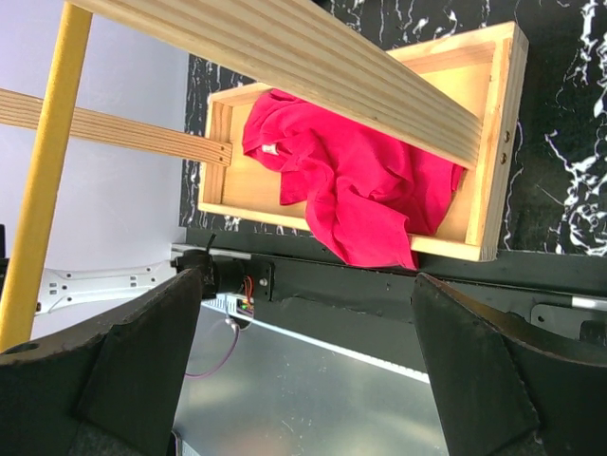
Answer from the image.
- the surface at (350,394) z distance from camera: 0.538 m.
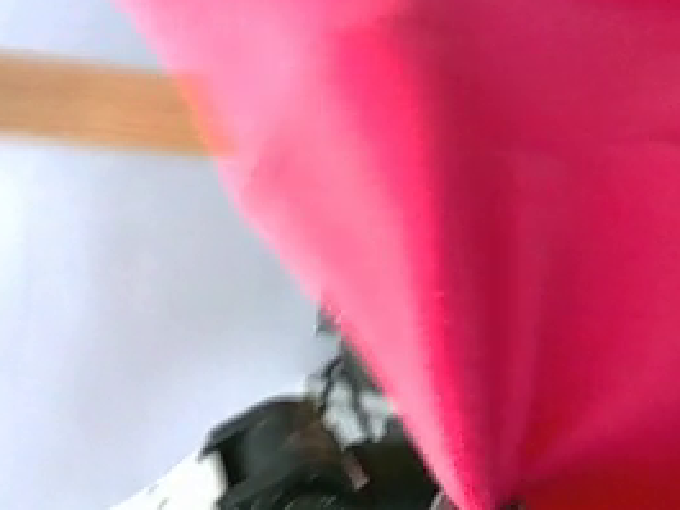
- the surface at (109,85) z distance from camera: 0.632 m.
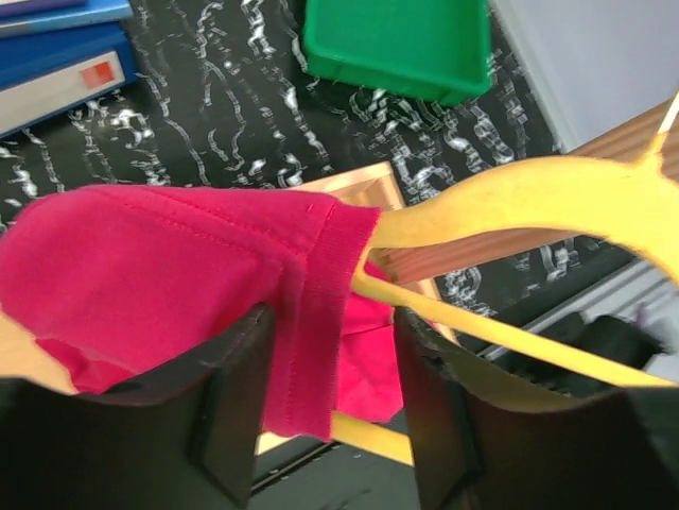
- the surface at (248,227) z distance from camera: 0.144 m.
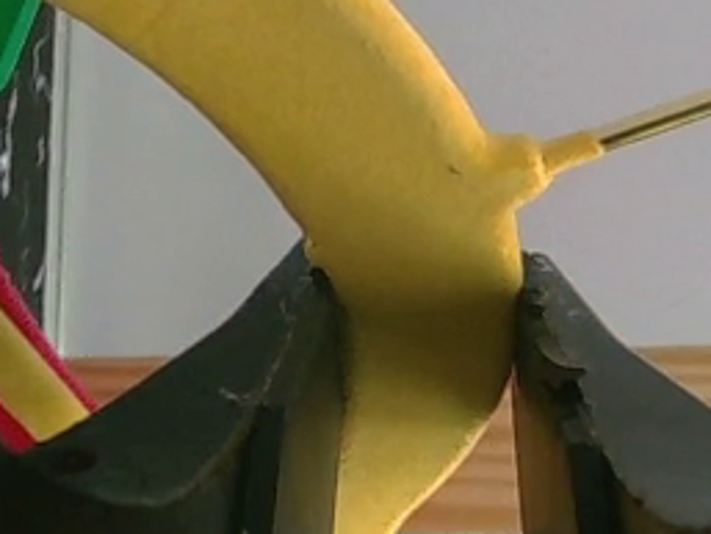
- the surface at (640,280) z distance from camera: 0.724 m.
